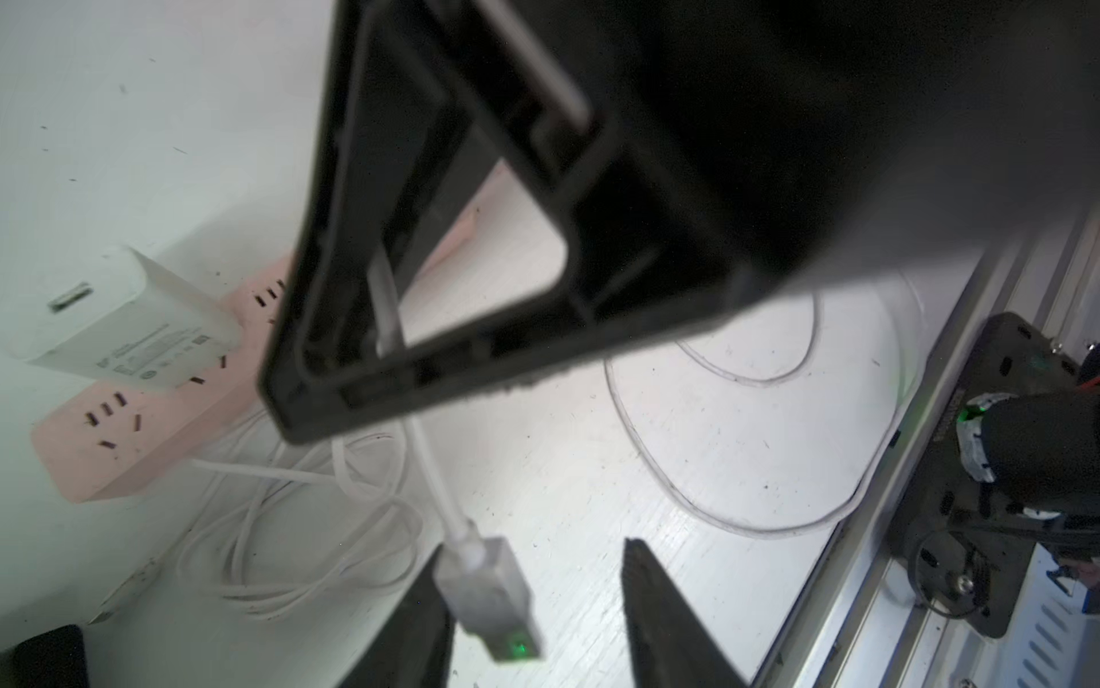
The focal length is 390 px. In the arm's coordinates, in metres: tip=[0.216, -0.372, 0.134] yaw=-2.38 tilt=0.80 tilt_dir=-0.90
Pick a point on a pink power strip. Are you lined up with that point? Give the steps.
Pink power strip: pixel (116, 436)
Where the gripper would land if it went straight down: (522, 515)
Offset right in the image: about -0.190 m
Offset up in the image: about 0.036 m
Image right, in the arm's axes = (cos(yaw), sin(yaw)) = (cos(-2.38), sin(-2.38)) = (-0.724, -0.690)
Image up, in the arm's axes = (-sin(yaw), cos(yaw)) = (0.690, -0.724)
Move = offset right * image right + offset up * image up = -0.190 * (-0.724, -0.690) + 0.036 * (0.690, -0.724) = (0.162, 0.105) m
Goal = tip + move = (0.216, -0.372) + (0.162, 0.105) = (0.378, -0.267) m
Length of the move = sqrt(0.162^2 + 0.105^2) = 0.193 m
Lined up (within 0.02 m)? 0.193 >= 0.02, so no
